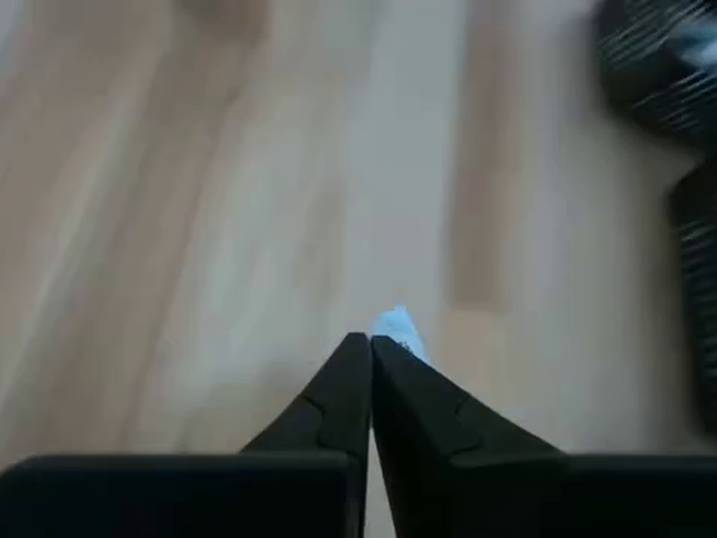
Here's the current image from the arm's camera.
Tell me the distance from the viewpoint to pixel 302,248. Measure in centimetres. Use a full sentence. Seen from the camera, pixel 302,248 lies at a depth of 17.4 centimetres.
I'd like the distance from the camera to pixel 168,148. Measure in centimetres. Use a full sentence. Pixel 168,148 is at a depth of 16.4 centimetres.
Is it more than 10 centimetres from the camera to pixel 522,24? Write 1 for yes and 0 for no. 1
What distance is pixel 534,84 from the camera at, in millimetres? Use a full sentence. The camera is separated from pixel 534,84 by 259 millimetres.
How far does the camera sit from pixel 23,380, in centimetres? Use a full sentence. The estimated depth of pixel 23,380 from the camera is 12.6 centimetres.
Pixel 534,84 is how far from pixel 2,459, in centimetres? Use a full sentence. The distance separating pixel 2,459 and pixel 534,84 is roughly 27.2 centimetres.
